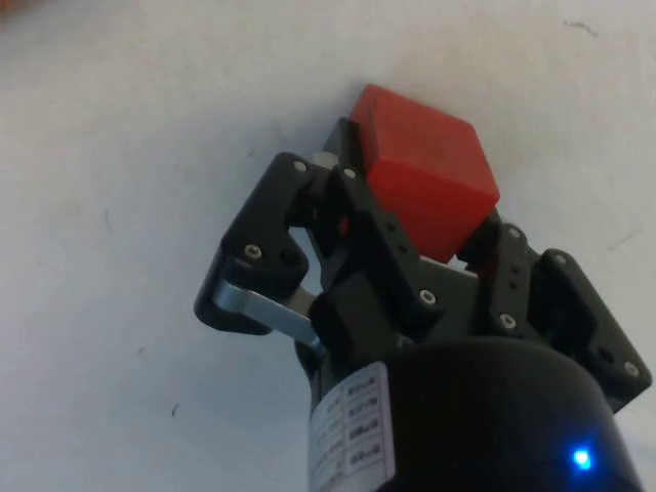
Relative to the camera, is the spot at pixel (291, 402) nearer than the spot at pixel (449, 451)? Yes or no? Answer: no
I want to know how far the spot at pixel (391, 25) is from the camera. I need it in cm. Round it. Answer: 24
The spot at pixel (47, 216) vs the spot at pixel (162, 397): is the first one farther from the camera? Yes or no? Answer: no
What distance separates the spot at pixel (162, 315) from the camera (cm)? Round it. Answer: 35
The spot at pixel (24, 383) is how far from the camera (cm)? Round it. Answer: 39
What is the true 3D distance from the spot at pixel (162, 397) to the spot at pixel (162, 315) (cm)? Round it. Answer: 8
